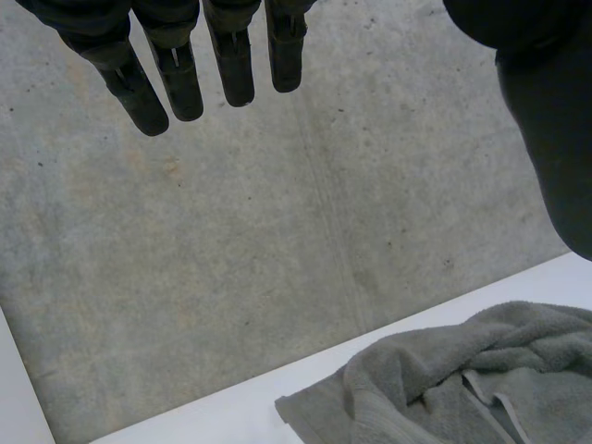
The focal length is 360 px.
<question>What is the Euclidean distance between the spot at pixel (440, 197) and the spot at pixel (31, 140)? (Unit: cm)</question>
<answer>About 73.7 centimeters</answer>
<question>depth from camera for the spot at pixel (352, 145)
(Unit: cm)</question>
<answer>About 68.9 centimeters</answer>
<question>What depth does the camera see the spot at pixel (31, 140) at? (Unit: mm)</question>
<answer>About 579 millimeters</answer>
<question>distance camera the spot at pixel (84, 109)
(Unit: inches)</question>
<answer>About 23.3 inches</answer>
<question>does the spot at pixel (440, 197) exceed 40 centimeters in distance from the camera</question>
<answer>Yes</answer>
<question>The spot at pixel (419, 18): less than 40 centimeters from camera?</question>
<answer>No</answer>
